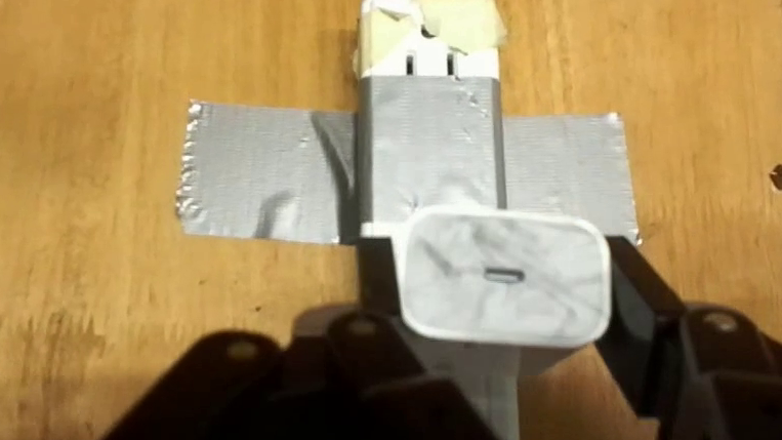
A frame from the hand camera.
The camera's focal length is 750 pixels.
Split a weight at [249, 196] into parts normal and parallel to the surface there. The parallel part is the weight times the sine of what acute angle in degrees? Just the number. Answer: 0
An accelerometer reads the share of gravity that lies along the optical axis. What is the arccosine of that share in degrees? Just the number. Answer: 18
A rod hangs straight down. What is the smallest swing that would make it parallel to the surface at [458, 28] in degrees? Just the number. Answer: 90
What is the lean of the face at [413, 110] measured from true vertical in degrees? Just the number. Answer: 88
